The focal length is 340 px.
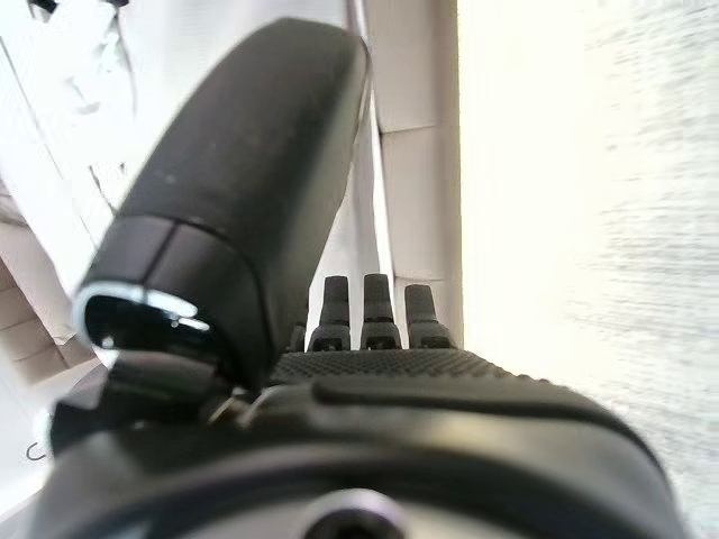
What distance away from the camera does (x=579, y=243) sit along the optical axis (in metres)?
0.638

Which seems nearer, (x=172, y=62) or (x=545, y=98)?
(x=172, y=62)

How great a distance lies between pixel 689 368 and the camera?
614 mm

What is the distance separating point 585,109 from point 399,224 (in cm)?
35.5

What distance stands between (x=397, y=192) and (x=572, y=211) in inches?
14.00

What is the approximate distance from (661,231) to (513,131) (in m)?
0.290

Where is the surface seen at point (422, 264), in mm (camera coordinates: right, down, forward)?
(152, -4, 562)

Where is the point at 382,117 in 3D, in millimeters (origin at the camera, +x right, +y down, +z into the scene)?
(72, -209, 479)

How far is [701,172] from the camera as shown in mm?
501

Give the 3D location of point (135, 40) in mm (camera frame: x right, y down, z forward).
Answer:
(-215, -248, 377)

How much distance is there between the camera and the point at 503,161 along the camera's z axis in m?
0.653

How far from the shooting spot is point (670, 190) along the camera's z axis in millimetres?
533

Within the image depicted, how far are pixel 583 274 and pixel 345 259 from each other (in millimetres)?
481

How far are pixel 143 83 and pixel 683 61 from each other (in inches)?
27.74

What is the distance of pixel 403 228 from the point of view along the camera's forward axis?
0.542 m

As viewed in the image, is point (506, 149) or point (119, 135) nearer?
point (119, 135)

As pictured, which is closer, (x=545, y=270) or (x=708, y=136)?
(x=708, y=136)

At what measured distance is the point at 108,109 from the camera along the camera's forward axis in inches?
16.72

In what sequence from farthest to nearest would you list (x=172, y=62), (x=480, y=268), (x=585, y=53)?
(x=480, y=268) → (x=585, y=53) → (x=172, y=62)

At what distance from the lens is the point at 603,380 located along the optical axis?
72.7 cm

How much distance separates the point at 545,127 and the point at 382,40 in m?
0.345

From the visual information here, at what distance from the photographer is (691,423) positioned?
0.654 meters

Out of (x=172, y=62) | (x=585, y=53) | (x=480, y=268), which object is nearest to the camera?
(x=172, y=62)
